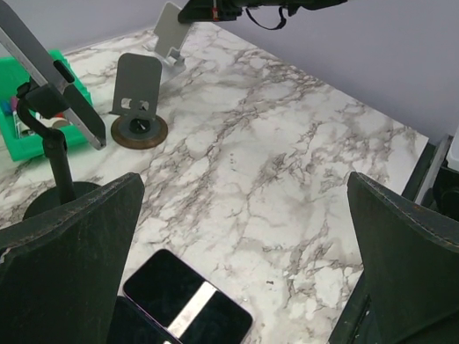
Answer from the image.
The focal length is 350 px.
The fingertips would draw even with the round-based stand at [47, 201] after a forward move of 140 mm.
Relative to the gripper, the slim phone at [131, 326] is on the left.
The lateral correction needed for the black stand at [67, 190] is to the left.
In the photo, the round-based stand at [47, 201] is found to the left of the gripper.
